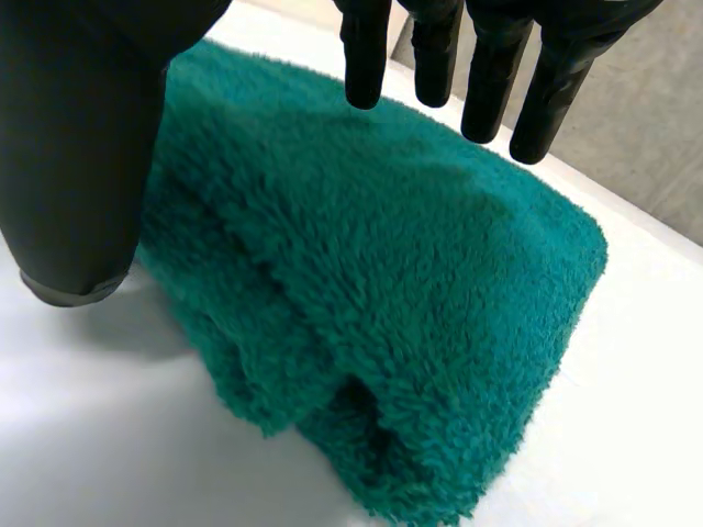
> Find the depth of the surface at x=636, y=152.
Depth: 0.608 metres.
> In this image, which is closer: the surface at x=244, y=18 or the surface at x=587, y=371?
It looks like the surface at x=587, y=371 is nearer.
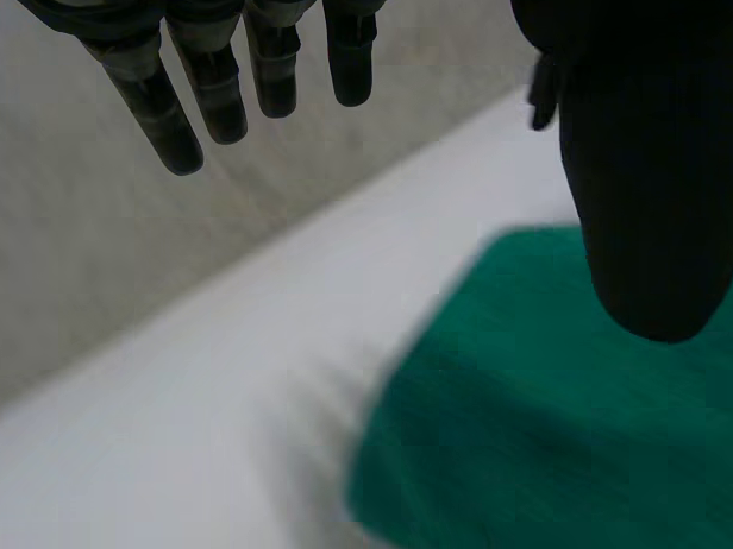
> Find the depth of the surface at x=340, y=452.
Depth: 0.252 metres.
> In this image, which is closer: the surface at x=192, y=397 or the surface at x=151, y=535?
It looks like the surface at x=151, y=535 is nearer.
